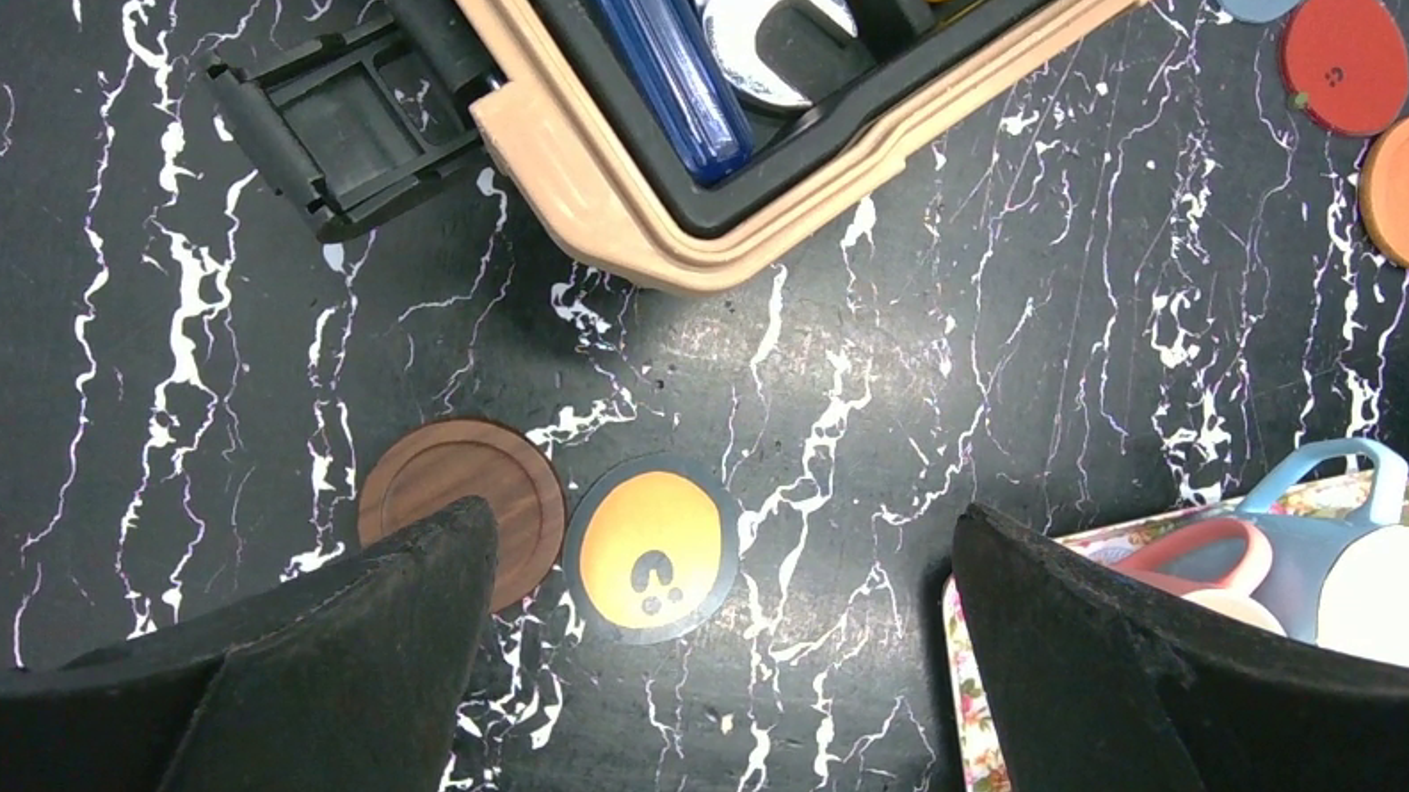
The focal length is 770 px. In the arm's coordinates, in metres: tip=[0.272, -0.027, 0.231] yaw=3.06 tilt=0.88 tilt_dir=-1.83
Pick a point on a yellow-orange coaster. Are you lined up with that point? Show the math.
Yellow-orange coaster: at (652, 536)
Going straight down, the gripper lands at: (633, 450)
Gap right in the picture: about 0.008 m
Gap up in the picture: about -0.040 m
Picture right, in the arm's axes = (cos(yaw), sin(yaw)) = (cos(3.06), sin(3.06)) = (-0.997, 0.082)
Picture up, in the arm's axes = (-sin(yaw), cos(yaw)) = (-0.082, -0.997)
Move = gap right * picture right + gap up * picture up = 0.008 * (-0.997, 0.082) + (-0.040) * (-0.082, -0.997) = (-0.005, 0.041) m
Goal = tip + move = (0.272, -0.027) + (-0.005, 0.041) = (0.267, 0.014) m
Length of the move = sqrt((-0.005)^2 + 0.041^2) = 0.041 m
Lined up (within 0.02 m)? 0.041 >= 0.02, so no
